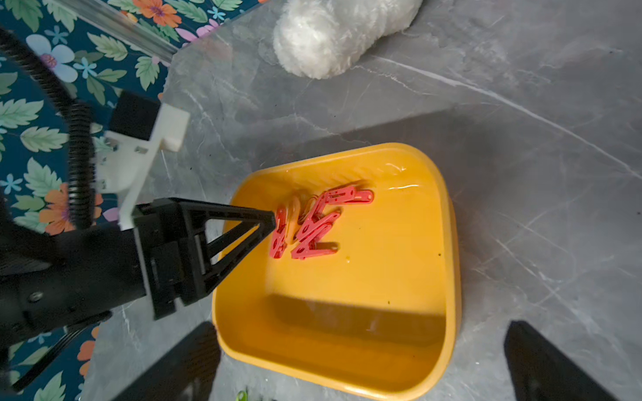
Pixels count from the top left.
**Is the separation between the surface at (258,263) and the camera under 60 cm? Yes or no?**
yes

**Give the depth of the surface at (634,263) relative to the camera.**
17.3 cm

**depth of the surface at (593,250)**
18.6 cm

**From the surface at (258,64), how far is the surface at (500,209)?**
42.3 cm

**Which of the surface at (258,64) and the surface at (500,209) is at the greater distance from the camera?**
the surface at (258,64)

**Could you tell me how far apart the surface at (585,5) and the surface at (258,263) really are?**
38.6 cm

